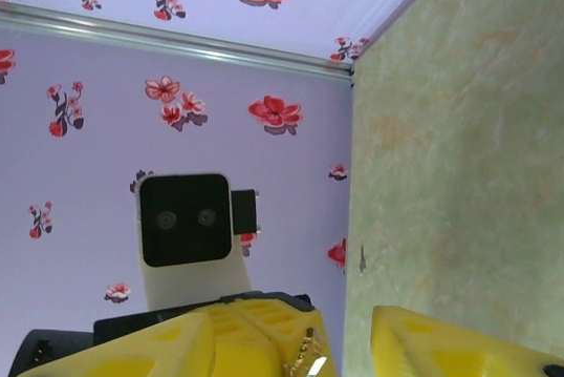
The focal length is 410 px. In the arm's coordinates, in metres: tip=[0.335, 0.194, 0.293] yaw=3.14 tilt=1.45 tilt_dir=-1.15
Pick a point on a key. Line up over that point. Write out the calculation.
Key: at (306, 369)
Going straight down, the gripper lands: right of the image
Offset right in the image ≈ -0.020 m
Offset up in the image ≈ -0.003 m
Image right, in the arm's axes = (cos(yaw), sin(yaw)) = (cos(3.14), sin(3.14)) = (-1.000, 0.002)
Image up, in the arm's axes = (-sin(yaw), cos(yaw)) = (-0.002, -1.000)
Move = offset right × image right + offset up × image up = -0.020 × (-1.000, 0.002) + (-0.003) × (-0.002, -1.000) = (0.020, 0.003) m
Target = tip + move = (0.335, 0.194) + (0.020, 0.003) = (0.355, 0.197) m
Distance to move = √(0.020² + 0.003²) = 0.02022 m
Lined up before the move (within 0.02 m)? 0.02022 ≥ 0.02, so no
